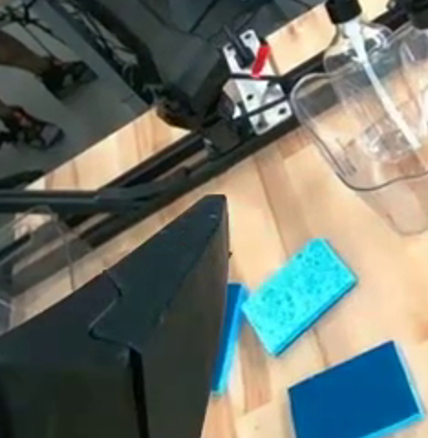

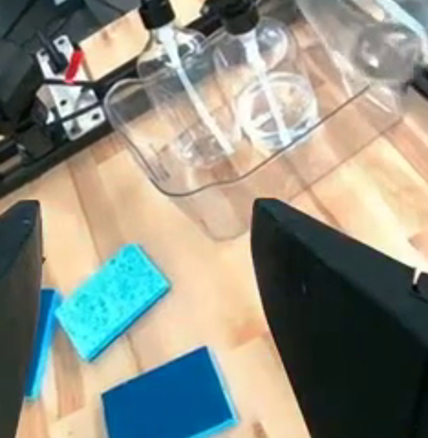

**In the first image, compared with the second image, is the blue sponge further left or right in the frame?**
right

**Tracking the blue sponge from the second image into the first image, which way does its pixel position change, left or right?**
right

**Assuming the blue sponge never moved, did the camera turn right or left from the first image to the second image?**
right

